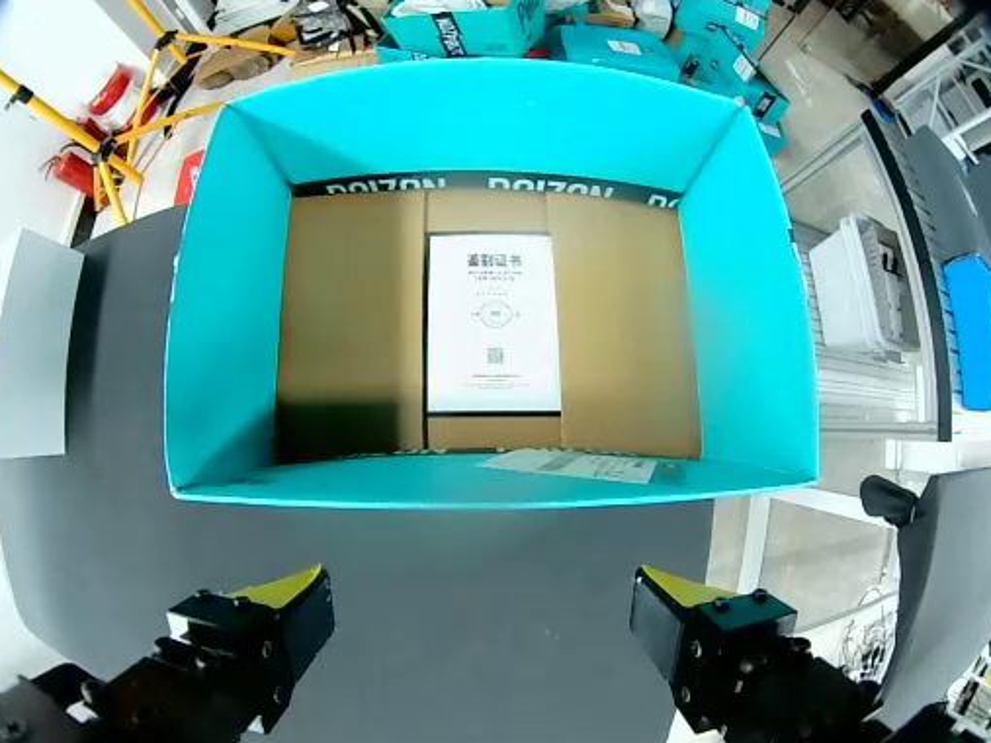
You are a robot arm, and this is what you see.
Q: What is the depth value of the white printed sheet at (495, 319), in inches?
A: 13.7 inches
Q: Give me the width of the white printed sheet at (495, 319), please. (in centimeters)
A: 11.2 centimeters
